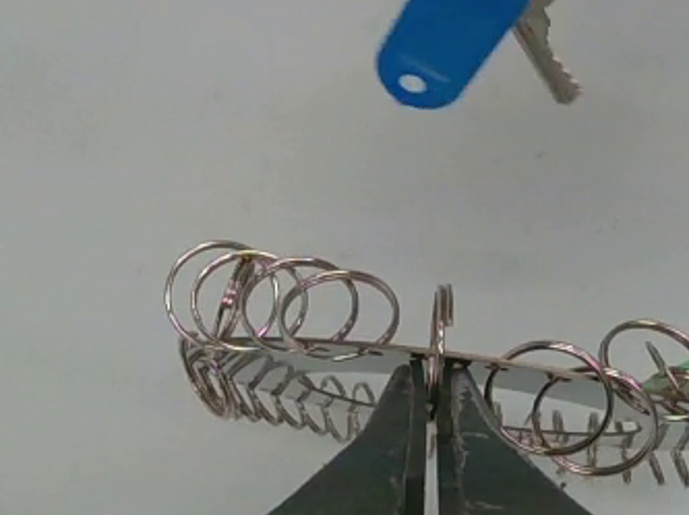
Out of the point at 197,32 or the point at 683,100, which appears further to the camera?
the point at 197,32

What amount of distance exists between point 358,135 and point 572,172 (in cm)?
11.6

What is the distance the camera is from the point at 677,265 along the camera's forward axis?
1.151 feet

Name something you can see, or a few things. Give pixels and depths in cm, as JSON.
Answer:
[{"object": "blue key", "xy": [456, 19], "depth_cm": 18.7}]

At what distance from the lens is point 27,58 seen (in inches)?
21.09

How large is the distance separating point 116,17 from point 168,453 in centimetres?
27.8

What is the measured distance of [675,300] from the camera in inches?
13.60

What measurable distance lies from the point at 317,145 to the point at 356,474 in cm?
35.6

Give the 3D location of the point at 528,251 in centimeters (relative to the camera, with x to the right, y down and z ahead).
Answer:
(8.8, -0.3, 37.7)

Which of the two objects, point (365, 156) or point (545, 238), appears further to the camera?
point (365, 156)

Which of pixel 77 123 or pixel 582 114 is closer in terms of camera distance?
pixel 582 114

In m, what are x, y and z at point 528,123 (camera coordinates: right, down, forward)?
(0.093, -0.068, 0.402)

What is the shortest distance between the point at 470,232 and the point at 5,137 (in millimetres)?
300

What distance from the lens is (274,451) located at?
0.38 m

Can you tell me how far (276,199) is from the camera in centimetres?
43.7

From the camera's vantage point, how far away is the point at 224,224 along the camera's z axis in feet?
1.45

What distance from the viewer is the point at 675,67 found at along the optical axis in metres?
0.39

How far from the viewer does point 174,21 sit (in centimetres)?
50.8
